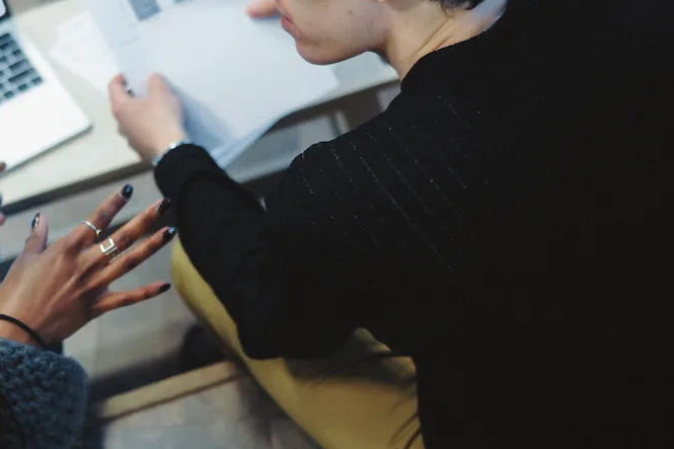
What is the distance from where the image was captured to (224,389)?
68.6 inches

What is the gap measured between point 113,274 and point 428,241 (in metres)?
0.48

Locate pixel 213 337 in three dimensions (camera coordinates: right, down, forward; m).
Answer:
(-0.18, 0.17, 1.85)

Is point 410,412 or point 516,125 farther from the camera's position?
point 410,412

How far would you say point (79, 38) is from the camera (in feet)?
6.06

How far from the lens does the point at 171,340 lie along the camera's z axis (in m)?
2.28

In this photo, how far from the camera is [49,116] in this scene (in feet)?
5.86

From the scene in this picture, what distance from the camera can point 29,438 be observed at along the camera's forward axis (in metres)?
1.39

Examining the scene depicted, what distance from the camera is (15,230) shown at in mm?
2420

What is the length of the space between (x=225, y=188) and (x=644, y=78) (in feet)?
1.83

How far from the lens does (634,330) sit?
1.25 metres

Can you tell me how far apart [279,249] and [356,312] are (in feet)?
0.46

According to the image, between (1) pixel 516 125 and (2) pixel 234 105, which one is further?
(2) pixel 234 105

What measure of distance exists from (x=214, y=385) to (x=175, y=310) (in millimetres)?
585

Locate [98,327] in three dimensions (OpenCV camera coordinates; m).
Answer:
(-0.44, 0.19, 2.30)

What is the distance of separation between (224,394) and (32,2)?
49.1 inches

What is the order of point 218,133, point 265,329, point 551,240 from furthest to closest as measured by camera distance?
point 218,133, point 265,329, point 551,240

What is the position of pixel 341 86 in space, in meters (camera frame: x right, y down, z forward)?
(0.01, -0.20, 1.81)

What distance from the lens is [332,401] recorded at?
1621 mm

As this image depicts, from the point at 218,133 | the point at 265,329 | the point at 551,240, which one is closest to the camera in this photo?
the point at 551,240

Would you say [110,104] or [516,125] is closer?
[516,125]

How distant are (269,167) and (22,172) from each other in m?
0.62

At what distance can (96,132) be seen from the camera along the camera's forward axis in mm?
1789
